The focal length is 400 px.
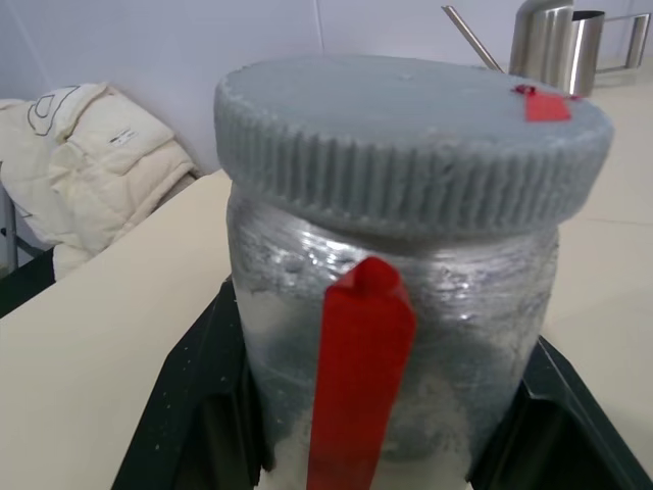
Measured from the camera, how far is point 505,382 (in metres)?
0.06

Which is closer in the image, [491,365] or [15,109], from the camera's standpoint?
[491,365]

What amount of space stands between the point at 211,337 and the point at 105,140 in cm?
84.7

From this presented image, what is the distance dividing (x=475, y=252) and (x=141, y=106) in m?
1.00

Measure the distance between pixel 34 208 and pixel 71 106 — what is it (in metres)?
0.26

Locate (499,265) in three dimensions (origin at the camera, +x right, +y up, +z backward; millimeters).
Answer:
(24, -3, -55)

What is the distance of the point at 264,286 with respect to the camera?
5.6 cm

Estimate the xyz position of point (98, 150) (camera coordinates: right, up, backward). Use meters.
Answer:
(-0.438, 0.183, -0.763)

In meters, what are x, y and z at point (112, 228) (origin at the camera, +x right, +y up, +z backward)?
(-0.409, 0.034, -0.763)

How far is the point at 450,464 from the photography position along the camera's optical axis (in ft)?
0.20

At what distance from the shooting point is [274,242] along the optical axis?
56 mm

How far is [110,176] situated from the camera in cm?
76.0

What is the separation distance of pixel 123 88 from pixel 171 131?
5.53 inches

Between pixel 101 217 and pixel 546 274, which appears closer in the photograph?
pixel 546 274

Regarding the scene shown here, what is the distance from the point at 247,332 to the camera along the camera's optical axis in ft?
0.20

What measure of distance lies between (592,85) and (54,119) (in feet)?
3.02

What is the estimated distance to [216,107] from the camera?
5.9 centimetres

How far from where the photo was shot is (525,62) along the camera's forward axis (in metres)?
0.42

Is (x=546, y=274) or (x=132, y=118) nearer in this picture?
(x=546, y=274)

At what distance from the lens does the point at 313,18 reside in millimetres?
693

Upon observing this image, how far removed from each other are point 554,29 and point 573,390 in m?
0.44
